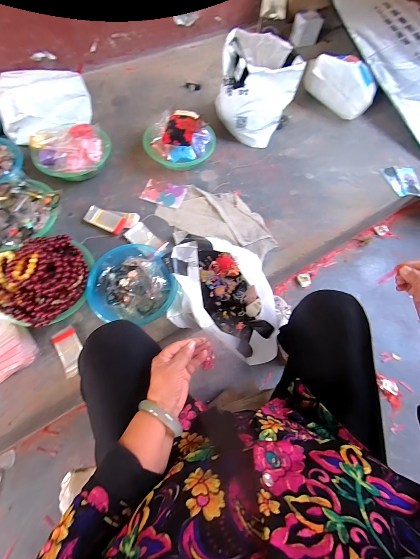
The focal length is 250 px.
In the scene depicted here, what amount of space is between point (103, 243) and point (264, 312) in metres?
0.526

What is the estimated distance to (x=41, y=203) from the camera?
74.6 centimetres

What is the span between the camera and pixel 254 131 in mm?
942

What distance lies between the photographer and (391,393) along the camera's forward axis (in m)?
0.818

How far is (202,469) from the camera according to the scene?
0.263 metres

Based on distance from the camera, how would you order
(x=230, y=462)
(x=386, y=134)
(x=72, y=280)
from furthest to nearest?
(x=386, y=134)
(x=72, y=280)
(x=230, y=462)

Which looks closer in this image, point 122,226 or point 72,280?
point 72,280

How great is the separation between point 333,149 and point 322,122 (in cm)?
16.3

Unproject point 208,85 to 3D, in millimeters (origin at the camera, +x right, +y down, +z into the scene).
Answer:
(-5, -889, 1141)

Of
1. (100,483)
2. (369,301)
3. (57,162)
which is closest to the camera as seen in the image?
(100,483)

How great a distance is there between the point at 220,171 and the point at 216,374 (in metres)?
0.710

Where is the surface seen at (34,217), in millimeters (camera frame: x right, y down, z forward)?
(-499, -176, 709)

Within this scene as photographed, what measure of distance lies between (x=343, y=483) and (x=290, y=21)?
6.181 feet

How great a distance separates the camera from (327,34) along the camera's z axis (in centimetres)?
128.7

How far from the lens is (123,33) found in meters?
1.062

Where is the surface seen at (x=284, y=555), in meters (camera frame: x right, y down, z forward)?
(0.052, 0.192, 0.173)

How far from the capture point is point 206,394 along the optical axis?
783mm

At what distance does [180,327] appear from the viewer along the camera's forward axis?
0.686 metres

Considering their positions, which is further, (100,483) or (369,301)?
(369,301)

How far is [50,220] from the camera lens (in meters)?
0.716

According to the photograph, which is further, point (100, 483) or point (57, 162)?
point (57, 162)

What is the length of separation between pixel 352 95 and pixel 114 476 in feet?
4.625

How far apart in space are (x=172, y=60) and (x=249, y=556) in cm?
178.3
